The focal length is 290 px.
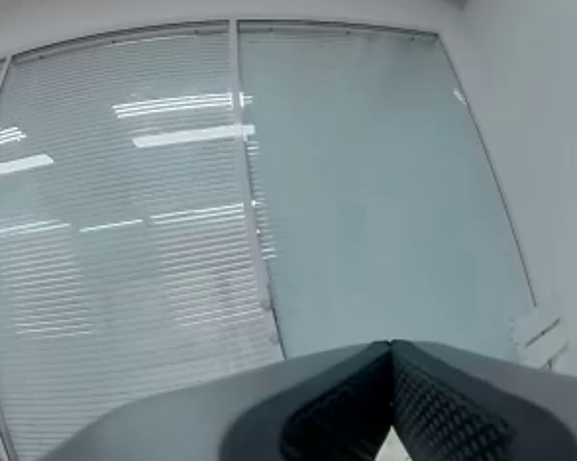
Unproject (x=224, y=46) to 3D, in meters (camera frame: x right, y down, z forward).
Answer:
(-0.310, -0.755, 1.165)

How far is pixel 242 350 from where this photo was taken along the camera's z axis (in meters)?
0.93

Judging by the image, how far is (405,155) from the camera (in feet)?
3.66

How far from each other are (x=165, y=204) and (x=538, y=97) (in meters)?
1.60

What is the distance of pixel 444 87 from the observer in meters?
1.21

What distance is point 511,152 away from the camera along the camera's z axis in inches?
44.55

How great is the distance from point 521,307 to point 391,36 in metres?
1.48

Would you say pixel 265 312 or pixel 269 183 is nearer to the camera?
pixel 265 312

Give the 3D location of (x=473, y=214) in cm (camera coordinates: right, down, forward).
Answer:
(76.5, -5.7, 106.9)

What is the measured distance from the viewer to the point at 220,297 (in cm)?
96.0

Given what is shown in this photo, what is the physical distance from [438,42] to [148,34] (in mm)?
1443

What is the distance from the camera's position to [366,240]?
3.381 feet

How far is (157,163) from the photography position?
1035mm

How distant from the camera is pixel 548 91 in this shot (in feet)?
2.88

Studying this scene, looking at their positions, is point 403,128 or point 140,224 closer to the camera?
point 140,224

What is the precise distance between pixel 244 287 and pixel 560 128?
1.41 m

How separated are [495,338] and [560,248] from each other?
1.639 feet

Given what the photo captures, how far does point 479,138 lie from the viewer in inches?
45.79

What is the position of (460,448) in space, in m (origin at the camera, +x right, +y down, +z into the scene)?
(0.041, 0.061, 0.062)

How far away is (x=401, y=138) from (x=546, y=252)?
2.811ft
